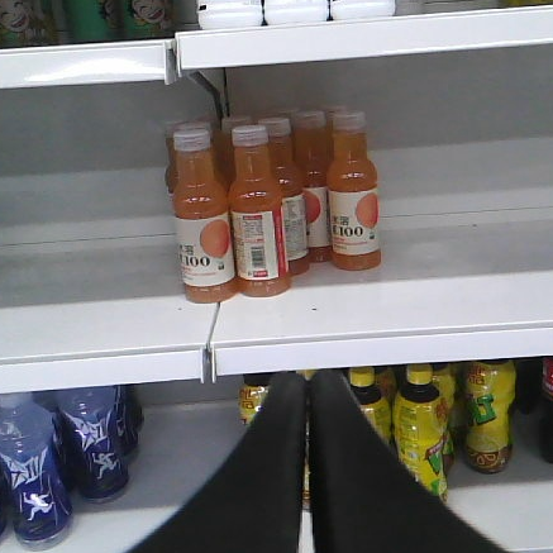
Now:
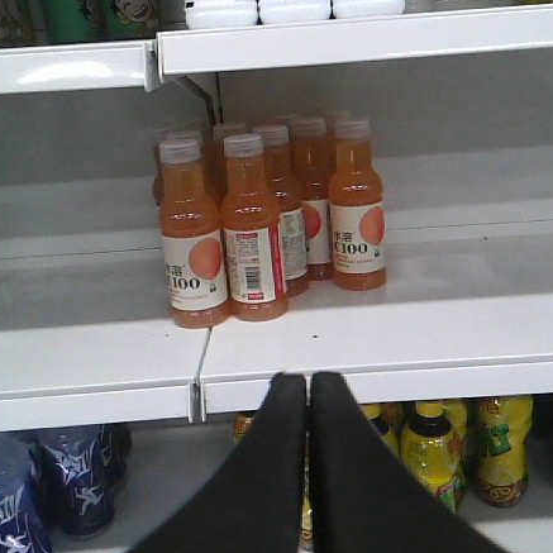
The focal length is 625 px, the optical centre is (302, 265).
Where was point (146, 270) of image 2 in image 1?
[158, 253]
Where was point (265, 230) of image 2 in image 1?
[269, 213]
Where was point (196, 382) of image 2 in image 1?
[207, 348]
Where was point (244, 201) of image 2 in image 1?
[250, 186]
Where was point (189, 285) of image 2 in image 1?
[199, 263]
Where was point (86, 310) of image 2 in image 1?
[104, 288]
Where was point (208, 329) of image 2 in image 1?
[217, 304]
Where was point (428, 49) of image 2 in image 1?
[414, 47]
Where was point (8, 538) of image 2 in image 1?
[32, 497]
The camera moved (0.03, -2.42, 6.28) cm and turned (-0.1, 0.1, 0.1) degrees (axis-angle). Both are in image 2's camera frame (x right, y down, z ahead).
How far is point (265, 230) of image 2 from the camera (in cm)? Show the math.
In image 1: (269, 213)
Lens distortion: small
With the camera's turn undone = (269, 213) rotated by (0.1, -0.1, -0.1) degrees = (268, 212)
Shift in y = 212 - 230 = -18 px
Pixels from centre = 212 - 265 = -53 px
Depth = (focal length * move down - pixels from centre * move ahead) / shift = (625 * (-2.42) - (-53) * 6.28) / (-18) = (-1512.5 - (-332.84)) / (-18) = -1179.66 / (-18) = 65.5 cm
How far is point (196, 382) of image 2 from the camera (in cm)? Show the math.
In image 1: (207, 348)
Lens distortion: small
With the camera's turn undone = (207, 348) rotated by (0.1, -0.1, -0.1) degrees = (206, 347)
Shift in y = 347 - 382 = -35 px
Pixels from centre = 347 - 265 = 82 px
Depth = (focal length * move down - pixels from centre * move ahead) / shift = (625 * (-2.42) - 82 * 6.28) / (-35) = (-1512.5 - 514.96) / (-35) = -2027.46 / (-35) = 57.9 cm
